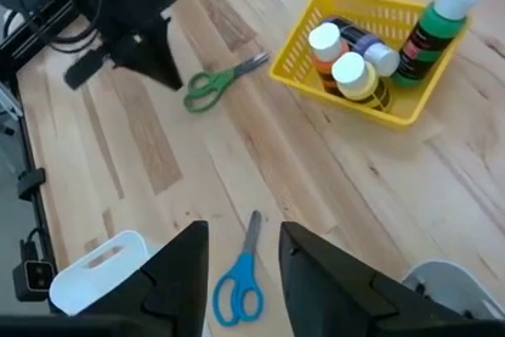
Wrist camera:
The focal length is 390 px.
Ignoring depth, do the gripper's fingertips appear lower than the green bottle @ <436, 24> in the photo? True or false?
true
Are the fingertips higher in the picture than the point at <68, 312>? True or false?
true
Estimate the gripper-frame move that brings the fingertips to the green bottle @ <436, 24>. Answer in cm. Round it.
right: 18, then up: 5, then forward: 25
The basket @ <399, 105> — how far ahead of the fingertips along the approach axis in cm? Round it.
29
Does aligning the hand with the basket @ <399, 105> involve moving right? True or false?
true
